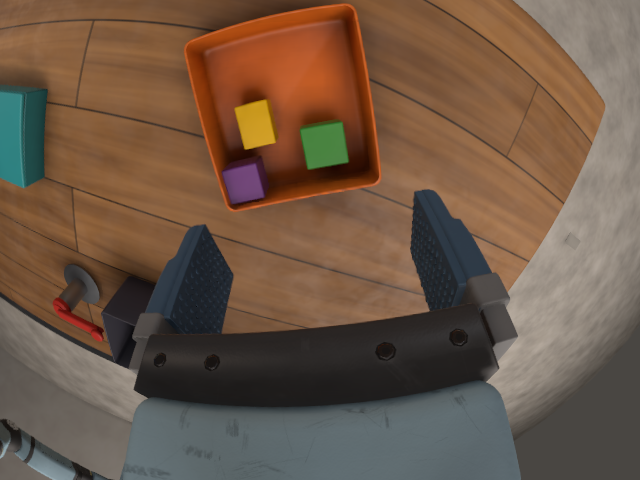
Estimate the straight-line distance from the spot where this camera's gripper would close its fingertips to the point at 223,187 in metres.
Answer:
0.173

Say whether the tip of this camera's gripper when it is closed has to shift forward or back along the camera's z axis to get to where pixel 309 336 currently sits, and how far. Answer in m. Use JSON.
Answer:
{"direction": "back", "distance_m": 0.066}

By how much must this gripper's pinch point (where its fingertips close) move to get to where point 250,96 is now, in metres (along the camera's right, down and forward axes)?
(-0.070, -0.151, 0.131)

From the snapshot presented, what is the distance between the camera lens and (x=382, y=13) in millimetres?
223

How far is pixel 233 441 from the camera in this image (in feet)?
0.154

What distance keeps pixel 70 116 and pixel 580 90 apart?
0.734m

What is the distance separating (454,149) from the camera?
300 millimetres

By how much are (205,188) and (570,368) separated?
4498mm

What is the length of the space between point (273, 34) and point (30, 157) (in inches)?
14.94

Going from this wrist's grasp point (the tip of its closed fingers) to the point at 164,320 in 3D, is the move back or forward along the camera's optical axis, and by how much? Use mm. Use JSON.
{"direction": "back", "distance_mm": 46}

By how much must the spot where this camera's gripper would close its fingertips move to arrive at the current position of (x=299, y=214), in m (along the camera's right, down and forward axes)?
(-0.021, -0.030, 0.205)

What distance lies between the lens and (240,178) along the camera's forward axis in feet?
0.880

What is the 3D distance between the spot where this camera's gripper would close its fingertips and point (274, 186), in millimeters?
197

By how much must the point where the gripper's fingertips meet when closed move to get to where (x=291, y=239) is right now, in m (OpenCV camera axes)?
(-0.033, 0.000, 0.222)

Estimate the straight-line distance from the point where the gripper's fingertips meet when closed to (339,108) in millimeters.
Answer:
200

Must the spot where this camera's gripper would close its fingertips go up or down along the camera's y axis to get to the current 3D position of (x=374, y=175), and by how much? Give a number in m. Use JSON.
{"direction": "up", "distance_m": 0.066}

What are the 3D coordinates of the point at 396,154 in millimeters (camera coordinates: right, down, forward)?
(88, -98, 304)

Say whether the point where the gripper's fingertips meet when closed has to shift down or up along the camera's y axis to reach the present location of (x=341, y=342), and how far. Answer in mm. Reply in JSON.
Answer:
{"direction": "down", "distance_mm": 25}

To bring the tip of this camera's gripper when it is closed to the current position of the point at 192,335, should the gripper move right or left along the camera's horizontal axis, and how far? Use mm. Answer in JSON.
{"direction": "left", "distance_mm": 33}

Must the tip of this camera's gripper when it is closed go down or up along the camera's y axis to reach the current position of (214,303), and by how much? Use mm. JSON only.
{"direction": "down", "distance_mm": 30}
